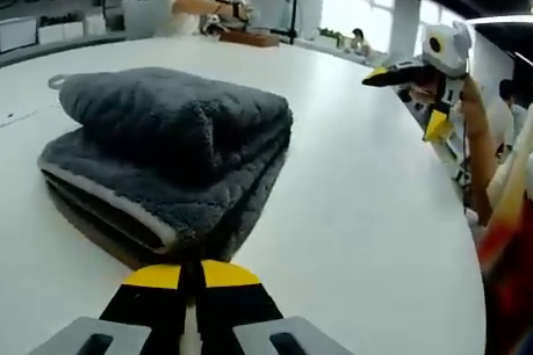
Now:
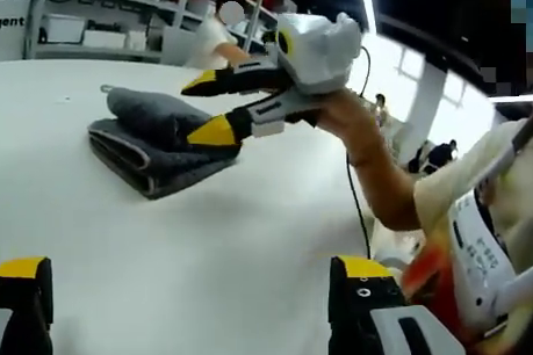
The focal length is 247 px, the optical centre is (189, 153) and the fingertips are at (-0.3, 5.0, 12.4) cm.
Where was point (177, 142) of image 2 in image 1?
[215, 160]
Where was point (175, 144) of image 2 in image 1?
[214, 165]
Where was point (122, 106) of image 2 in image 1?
[87, 103]
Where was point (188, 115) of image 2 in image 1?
[220, 96]
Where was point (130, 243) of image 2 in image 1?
out of view
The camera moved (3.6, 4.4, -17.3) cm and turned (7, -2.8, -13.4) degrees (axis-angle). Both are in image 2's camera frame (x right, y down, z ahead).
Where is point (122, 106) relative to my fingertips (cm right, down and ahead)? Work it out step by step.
Match in image 1: (87, 103)
Lens distortion: small
Without the rotation = (87, 103) rotated by (-7, 2.8, 13.4) degrees = (113, 114)
Shift in x = 113 - 122 = -9 px, too small to triangulate
Depth by eye: about 34.5 cm
Right of the camera: about -9.7 cm
Down from the camera: about -6.9 cm
Offset = (right, down, depth) - fingertips = (-9.7, -6.9, 34.5) - (-0.3, 5.0, 12.4) = (-9.4, -11.9, 22.1) cm
Between the fingers? no
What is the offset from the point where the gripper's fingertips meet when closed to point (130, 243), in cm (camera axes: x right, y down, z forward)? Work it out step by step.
Match in image 1: out of view, so can't triangulate
Depth by eye: about 19.9 cm
Right of the camera: about -5.1 cm
Down from the camera: about 7.7 cm
Offset = (right, down, depth) - fingertips = (-5.1, 7.7, 19.9) - (-0.3, 5.0, 12.4) = (-4.8, 2.7, 7.5) cm
Between the fingers? no
